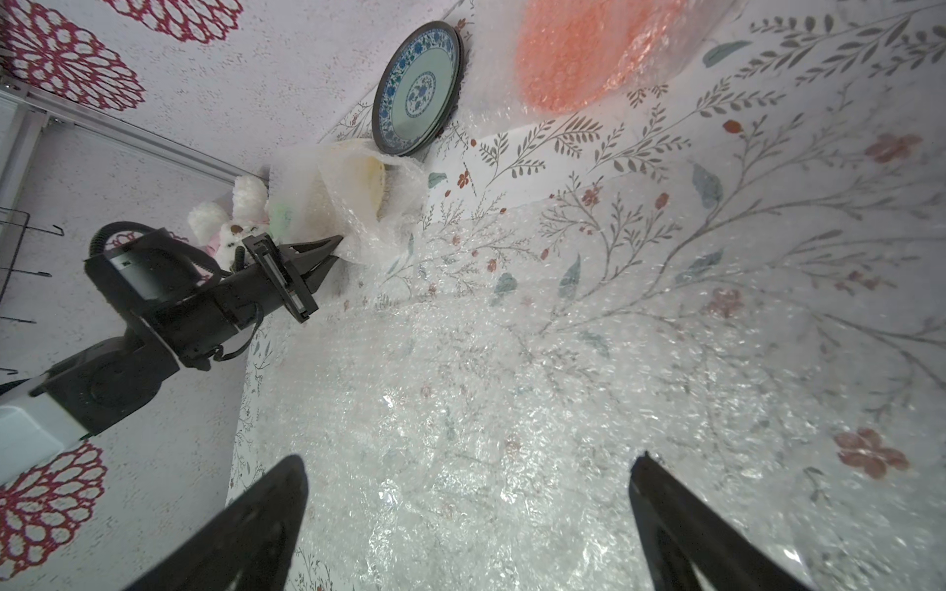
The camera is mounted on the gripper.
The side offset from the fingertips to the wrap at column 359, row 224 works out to 0.128 meters to the left.
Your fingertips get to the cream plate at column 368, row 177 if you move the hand 0.119 meters to the left, 0.028 meters up and 0.333 meters forward.
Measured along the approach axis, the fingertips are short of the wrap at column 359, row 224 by 0.306 meters.
